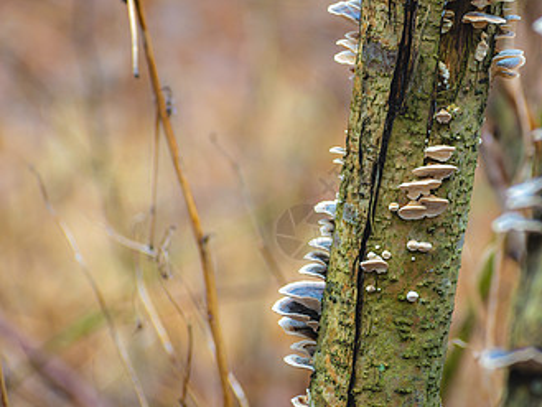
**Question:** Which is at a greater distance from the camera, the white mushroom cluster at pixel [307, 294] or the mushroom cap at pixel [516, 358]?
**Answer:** white mushroom cluster

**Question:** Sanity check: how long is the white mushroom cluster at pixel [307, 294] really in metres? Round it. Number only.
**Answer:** 0.14

